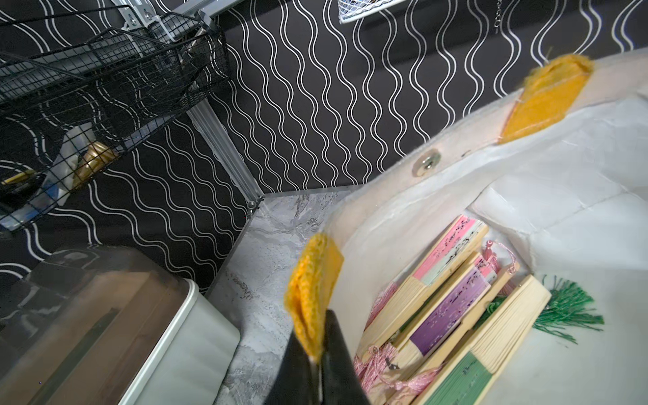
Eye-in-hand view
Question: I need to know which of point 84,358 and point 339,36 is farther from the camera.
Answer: point 339,36

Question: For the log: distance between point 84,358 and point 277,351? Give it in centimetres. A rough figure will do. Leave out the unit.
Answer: 21

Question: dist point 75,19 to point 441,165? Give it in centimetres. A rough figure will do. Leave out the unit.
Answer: 50

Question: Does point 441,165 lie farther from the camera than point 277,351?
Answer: no

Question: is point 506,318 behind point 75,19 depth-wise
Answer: no

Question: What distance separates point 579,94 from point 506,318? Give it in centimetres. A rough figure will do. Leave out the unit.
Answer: 21

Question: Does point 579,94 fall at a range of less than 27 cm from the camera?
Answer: yes

